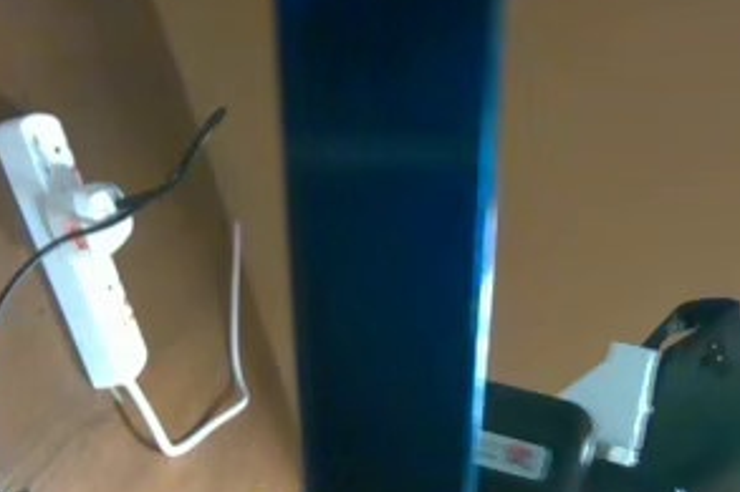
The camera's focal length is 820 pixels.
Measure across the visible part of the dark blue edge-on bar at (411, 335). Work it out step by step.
Actual span ≈ 1.2 cm
Opposite edges: (296, 335), (486, 335)
Span in the image = 486 − 296 = 190 px
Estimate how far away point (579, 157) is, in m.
0.909
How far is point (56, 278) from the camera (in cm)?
59.6
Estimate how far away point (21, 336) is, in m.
0.556
